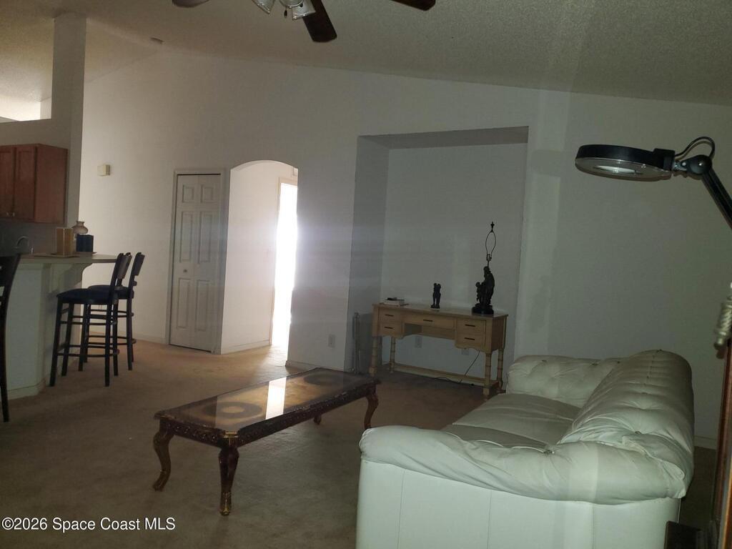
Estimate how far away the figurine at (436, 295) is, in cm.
557.6
